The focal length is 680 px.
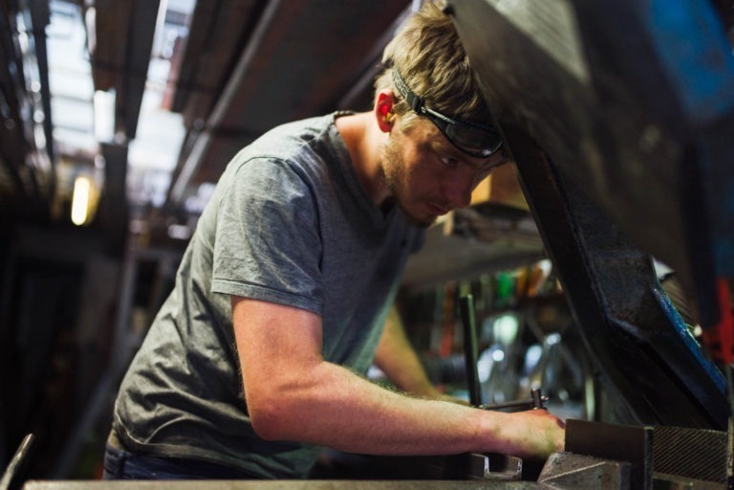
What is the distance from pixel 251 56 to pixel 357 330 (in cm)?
183

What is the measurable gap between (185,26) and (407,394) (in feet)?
8.35

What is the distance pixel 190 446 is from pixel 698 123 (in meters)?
1.00

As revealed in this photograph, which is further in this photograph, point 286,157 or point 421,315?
point 421,315

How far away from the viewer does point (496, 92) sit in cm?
82

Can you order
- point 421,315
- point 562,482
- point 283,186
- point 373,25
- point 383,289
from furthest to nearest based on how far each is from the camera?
point 421,315 → point 373,25 → point 383,289 → point 283,186 → point 562,482

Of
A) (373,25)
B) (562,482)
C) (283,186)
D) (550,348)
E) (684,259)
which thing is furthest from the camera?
(550,348)

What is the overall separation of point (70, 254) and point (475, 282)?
21.6 feet

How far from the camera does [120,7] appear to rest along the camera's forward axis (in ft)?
8.82

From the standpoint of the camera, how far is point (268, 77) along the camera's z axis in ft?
10.1

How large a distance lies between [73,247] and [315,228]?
27.9 ft

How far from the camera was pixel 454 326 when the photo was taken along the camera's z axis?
4.30 m

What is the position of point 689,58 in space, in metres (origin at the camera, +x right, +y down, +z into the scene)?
(0.26, -0.15, 0.55)

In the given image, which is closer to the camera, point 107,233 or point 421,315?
point 421,315

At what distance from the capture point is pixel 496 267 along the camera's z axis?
10.8 feet

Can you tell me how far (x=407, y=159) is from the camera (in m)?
1.22

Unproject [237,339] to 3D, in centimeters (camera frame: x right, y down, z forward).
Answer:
(-20, 14, 104)

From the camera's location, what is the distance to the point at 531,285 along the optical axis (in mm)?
3182

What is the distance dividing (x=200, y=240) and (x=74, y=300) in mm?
8384

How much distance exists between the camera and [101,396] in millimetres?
6363

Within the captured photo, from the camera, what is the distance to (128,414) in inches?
50.5

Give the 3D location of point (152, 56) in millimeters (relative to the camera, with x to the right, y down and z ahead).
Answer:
(-1009, -883, 3191)

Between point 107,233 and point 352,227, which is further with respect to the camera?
point 107,233
